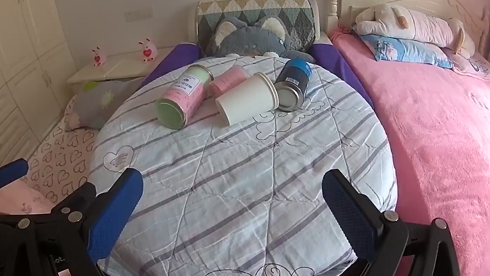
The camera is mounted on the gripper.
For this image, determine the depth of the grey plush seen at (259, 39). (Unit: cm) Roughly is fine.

101

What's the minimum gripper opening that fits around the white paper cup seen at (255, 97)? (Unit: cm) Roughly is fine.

6

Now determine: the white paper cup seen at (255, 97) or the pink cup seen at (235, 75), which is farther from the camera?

pink cup

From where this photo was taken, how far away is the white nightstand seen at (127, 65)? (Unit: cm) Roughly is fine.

135

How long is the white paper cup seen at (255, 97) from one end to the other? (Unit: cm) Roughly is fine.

10

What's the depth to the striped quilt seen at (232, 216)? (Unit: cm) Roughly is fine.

24

